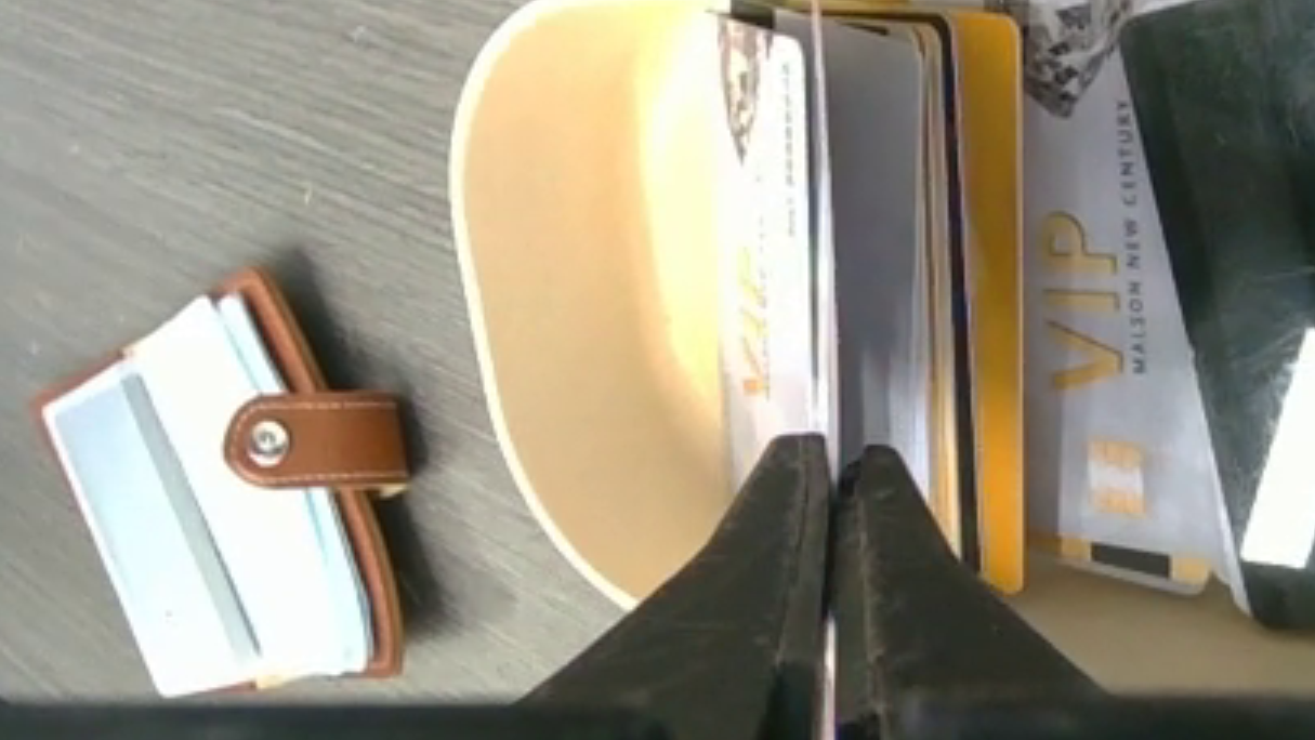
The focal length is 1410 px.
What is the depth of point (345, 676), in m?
0.372
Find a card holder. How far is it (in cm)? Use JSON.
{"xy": [313, 439], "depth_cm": 31.1}
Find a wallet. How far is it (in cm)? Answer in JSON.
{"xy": [189, 504], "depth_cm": 37.8}
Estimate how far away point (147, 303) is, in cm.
38.5
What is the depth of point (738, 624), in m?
0.092
